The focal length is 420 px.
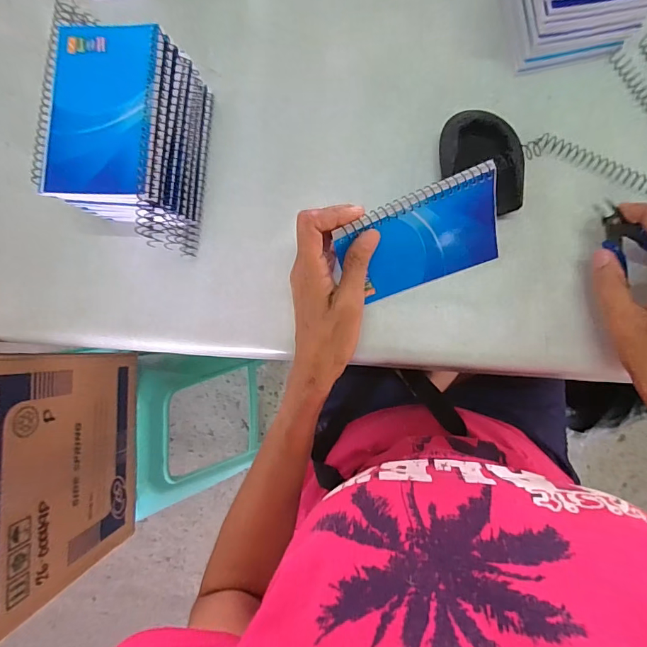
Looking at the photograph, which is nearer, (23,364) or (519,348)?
(519,348)

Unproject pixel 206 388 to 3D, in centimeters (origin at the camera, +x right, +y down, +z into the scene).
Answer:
(-33.1, 18.3, 117.6)

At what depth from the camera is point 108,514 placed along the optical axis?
0.56 meters

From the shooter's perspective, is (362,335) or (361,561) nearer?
(361,561)

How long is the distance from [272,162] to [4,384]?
335 millimetres

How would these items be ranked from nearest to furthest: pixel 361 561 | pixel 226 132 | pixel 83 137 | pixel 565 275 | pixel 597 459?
pixel 361 561 → pixel 83 137 → pixel 565 275 → pixel 226 132 → pixel 597 459

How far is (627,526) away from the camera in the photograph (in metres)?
0.23

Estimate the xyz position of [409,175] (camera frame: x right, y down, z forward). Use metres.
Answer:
(0.077, -0.133, 0.374)

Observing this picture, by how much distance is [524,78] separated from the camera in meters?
0.36

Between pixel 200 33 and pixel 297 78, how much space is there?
0.342 feet

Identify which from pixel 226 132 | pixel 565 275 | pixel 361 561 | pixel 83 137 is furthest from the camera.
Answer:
pixel 226 132

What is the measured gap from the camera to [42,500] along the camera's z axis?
45.0 cm

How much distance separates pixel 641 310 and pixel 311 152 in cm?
29.3

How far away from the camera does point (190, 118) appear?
35.4cm

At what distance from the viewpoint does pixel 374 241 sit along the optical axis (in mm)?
309

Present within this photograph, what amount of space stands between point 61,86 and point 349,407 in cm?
41.5

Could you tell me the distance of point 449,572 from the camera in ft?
0.69

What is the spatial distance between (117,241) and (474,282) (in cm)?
32.4

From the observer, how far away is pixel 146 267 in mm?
382

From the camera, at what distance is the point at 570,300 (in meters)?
0.35

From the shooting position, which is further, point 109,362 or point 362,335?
point 109,362

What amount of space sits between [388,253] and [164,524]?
1127mm

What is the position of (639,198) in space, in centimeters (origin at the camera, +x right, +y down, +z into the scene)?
(26.4, -10.4, 34.8)
